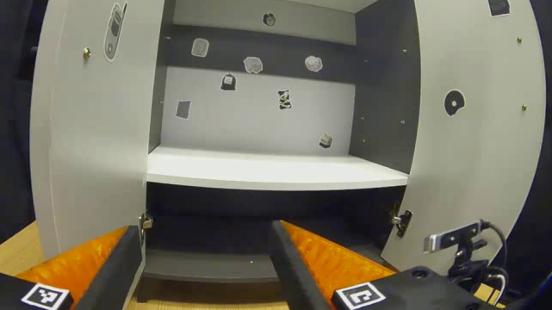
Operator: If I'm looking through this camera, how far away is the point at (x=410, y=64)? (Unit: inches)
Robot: 18.2in
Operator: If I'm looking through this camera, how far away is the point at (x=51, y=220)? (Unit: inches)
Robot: 4.1in
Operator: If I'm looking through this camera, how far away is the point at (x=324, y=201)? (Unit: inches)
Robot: 28.5in
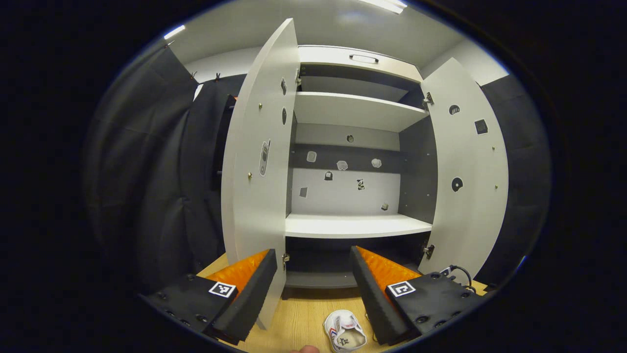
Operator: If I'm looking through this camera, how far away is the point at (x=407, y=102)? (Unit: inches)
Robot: 19.6in
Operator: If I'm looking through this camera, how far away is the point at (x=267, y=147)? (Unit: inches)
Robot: 8.3in
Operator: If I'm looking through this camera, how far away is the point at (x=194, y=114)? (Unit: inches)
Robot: 26.9in
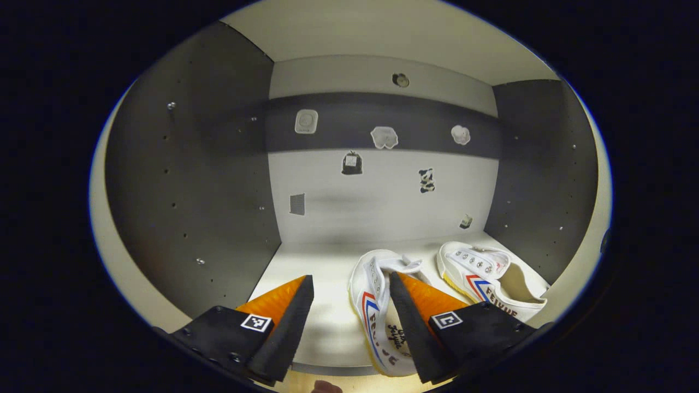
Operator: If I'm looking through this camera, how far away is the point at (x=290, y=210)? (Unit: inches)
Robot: 12.1in
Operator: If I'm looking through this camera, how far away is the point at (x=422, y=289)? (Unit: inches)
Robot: 4.1in
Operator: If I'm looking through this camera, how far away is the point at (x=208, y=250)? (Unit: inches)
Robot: 4.8in
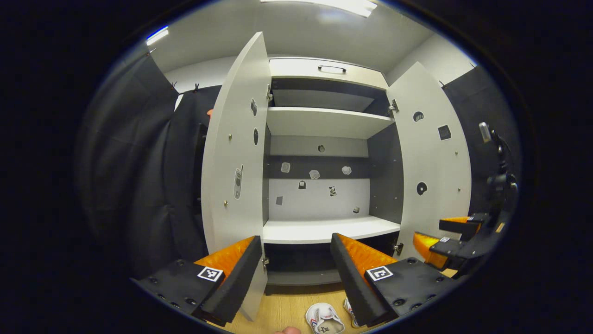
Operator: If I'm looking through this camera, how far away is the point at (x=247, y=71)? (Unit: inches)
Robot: 7.9in
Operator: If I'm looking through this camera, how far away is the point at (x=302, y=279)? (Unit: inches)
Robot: 14.4in
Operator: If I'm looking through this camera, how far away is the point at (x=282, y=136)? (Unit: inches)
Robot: 25.6in
